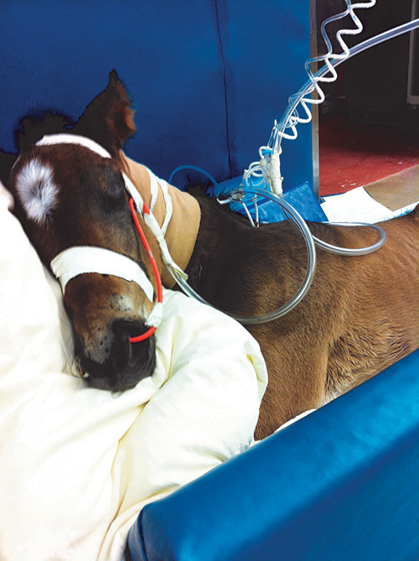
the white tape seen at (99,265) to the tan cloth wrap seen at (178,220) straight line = 22.2 cm
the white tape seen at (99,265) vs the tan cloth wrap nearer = The white tape
